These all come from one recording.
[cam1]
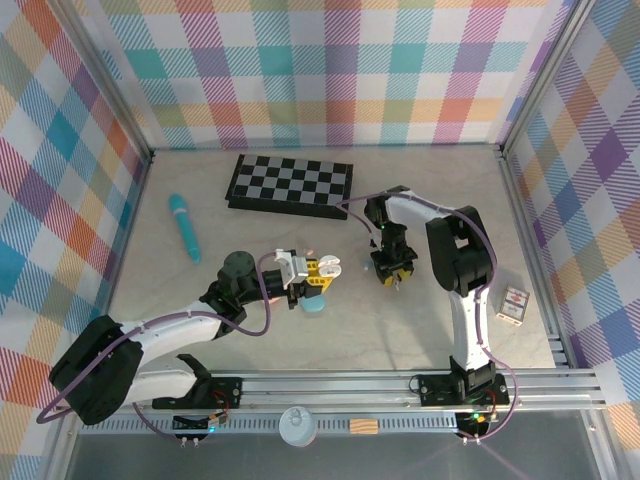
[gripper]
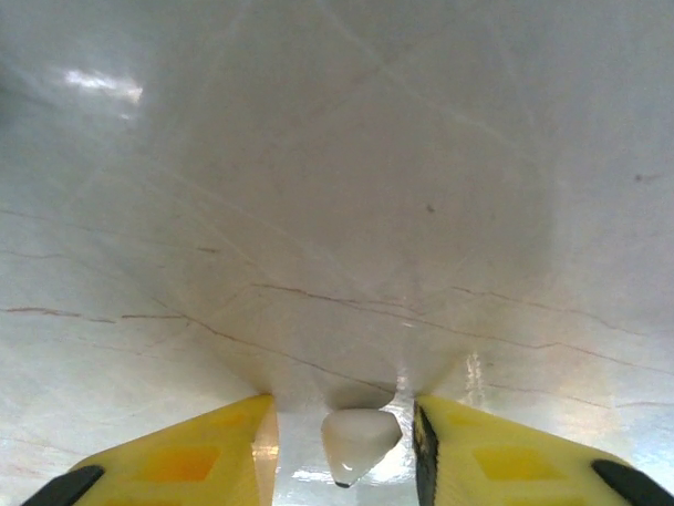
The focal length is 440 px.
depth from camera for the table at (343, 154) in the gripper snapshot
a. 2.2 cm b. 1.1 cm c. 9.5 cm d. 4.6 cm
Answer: d.
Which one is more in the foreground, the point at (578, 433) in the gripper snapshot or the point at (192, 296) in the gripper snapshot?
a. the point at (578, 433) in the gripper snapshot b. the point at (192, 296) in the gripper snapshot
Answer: b.
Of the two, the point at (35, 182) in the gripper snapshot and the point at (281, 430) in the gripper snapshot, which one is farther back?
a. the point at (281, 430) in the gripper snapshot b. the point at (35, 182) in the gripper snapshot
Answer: a.
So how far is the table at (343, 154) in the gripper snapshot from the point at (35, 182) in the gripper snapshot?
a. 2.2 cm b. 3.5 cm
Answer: b.
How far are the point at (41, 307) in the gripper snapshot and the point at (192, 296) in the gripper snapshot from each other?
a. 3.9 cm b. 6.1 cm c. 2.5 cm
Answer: c.
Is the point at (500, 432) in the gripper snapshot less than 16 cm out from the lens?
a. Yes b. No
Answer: a.
